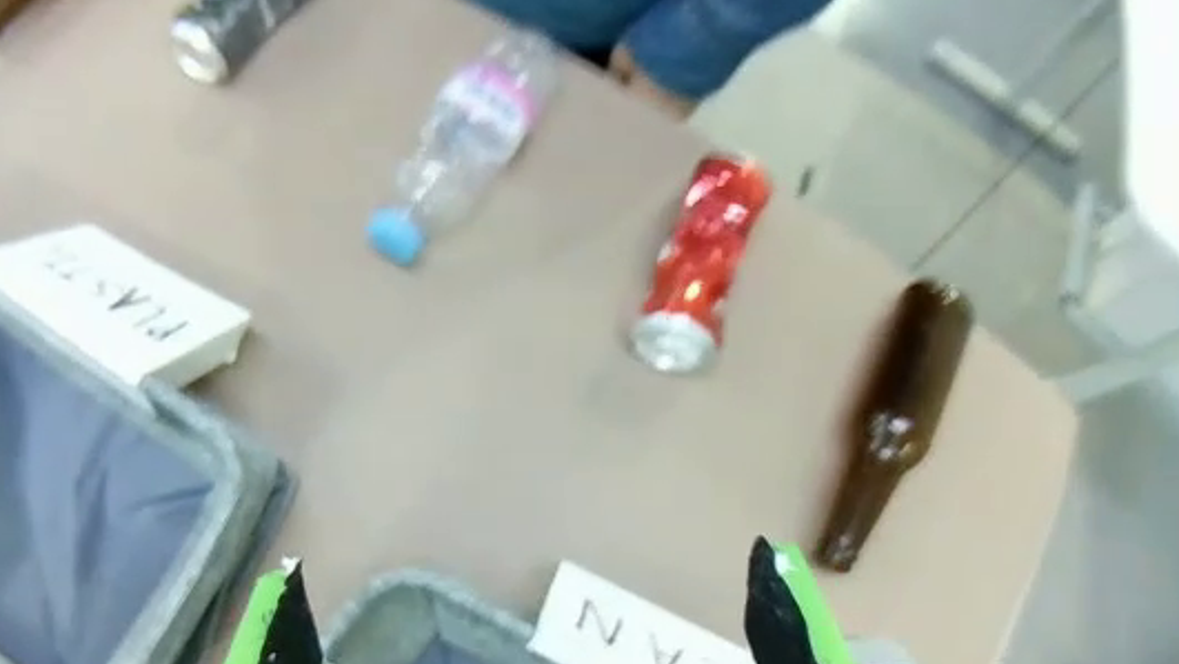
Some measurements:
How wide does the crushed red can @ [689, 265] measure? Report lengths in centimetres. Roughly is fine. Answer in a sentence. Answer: The width across the crushed red can @ [689, 265] works out to 5 cm.
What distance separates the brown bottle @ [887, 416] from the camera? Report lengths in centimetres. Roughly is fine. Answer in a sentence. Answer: The camera sees the brown bottle @ [887, 416] at a depth of 44 cm.
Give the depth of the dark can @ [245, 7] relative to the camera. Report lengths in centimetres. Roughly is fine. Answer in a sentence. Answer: The distance from the camera to the dark can @ [245, 7] is 47 cm.
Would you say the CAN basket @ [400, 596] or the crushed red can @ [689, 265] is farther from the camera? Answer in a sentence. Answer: Comparing how far the CAN basket @ [400, 596] and the crushed red can @ [689, 265] are from the camera, the farther is the crushed red can.
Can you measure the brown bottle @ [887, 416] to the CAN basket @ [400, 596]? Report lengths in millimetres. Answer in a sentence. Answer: Measured point to point, the brown bottle @ [887, 416] and the CAN basket @ [400, 596] are 293 mm apart.
